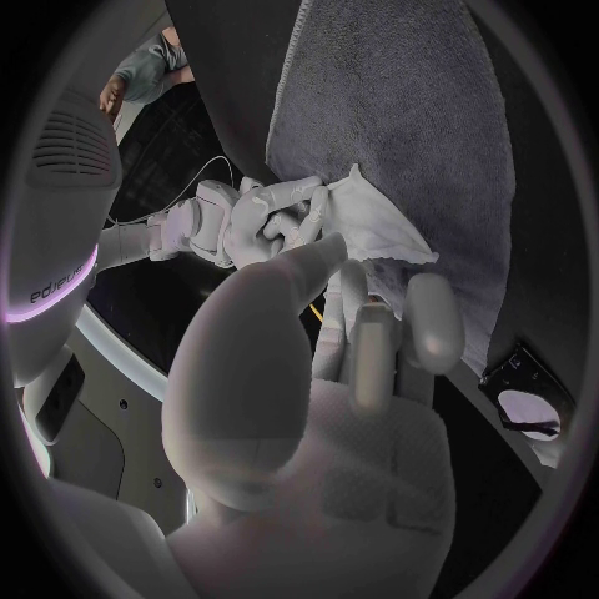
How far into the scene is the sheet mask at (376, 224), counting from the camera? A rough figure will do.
15 centimetres

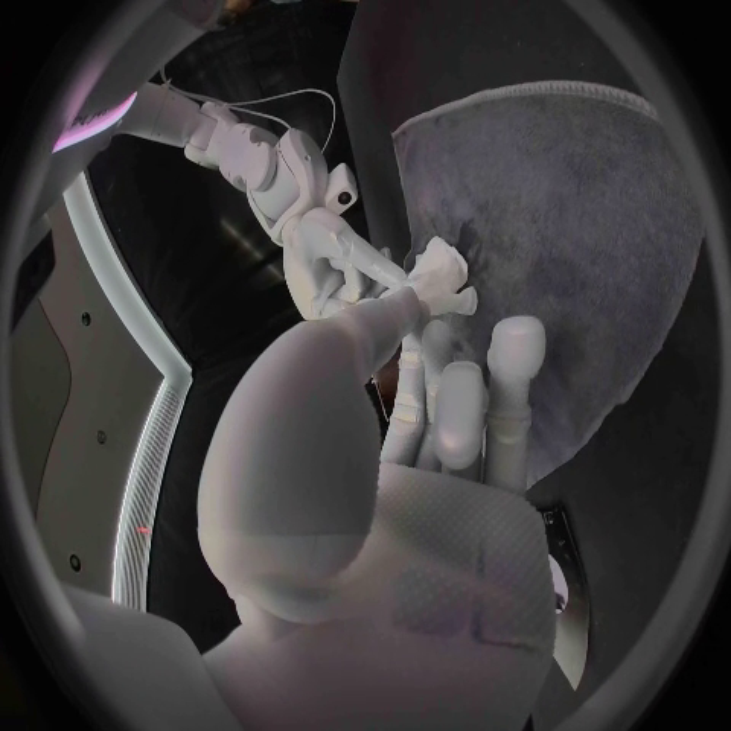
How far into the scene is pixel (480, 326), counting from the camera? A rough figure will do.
19 centimetres

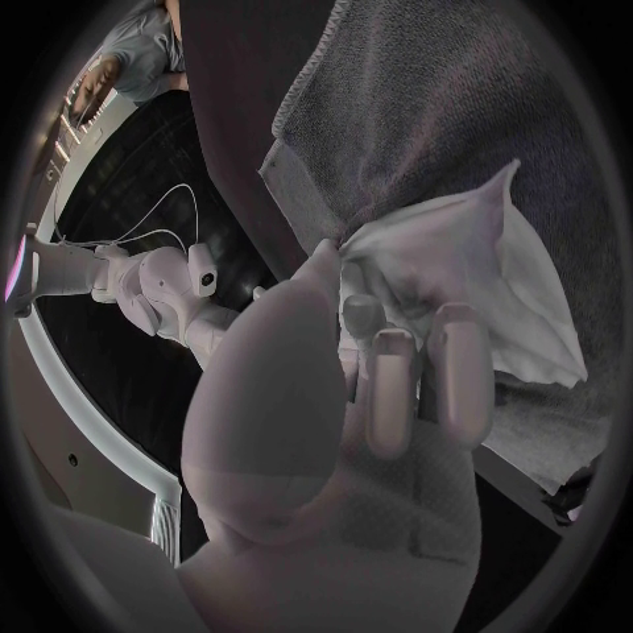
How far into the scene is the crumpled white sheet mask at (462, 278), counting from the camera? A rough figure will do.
7 centimetres

